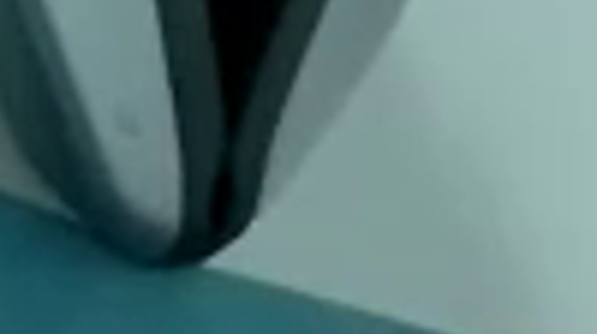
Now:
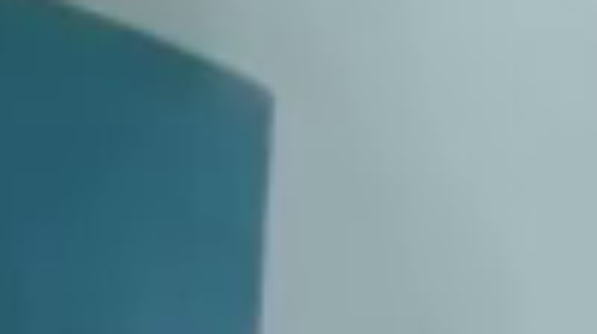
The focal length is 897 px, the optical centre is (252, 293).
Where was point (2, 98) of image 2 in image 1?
out of view
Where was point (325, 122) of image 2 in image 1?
out of view
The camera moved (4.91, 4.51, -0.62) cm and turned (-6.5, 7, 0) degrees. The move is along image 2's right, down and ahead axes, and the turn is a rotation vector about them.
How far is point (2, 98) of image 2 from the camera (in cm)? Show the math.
Match in image 1: out of view, so can't triangulate
Estimated depth ≈ 15.0 cm
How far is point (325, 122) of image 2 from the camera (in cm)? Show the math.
Match in image 1: out of view, so can't triangulate
Estimated depth ≈ 20.2 cm
